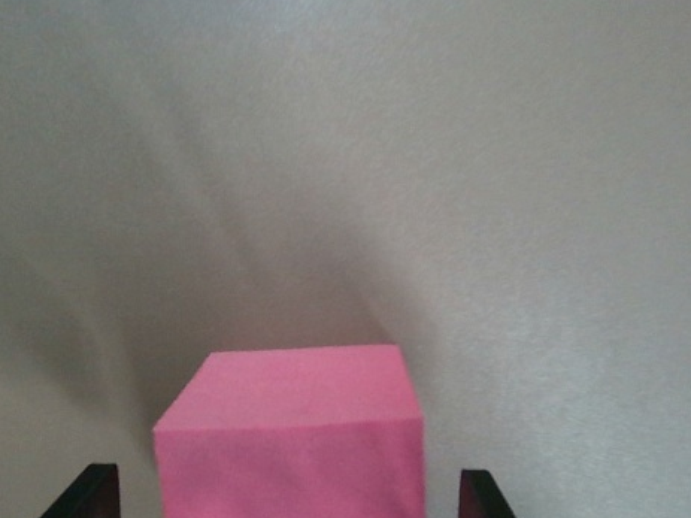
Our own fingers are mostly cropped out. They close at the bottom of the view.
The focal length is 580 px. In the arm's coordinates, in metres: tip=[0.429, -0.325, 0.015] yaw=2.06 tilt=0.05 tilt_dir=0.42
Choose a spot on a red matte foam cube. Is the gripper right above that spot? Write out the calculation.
Red matte foam cube: at (293, 490)
Spot straight below the gripper: (290, 498)
Error right in the picture ≈ 0.004 m
Error up in the picture ≈ 0.022 m
Picture right, in the arm's axes = (cos(yaw), sin(yaw)) = (cos(2.06), sin(2.06)) = (-0.470, 0.883)
Picture up, in the arm's axes = (-sin(yaw), cos(yaw)) = (-0.883, -0.470)
Move = error right × picture right + error up × picture up = 0.004 × (-0.470, 0.883) + 0.022 × (-0.883, -0.470) = (-0.021, -0.007) m
Target = tip + move = (0.429, -0.325) + (-0.021, -0.007) = (0.408, -0.332) m
Length of the move = √((-0.021)² + (-0.007)²) = 0.022 m
Lined up (within 0.02 m)? 0.022 ≥ 0.02, so no
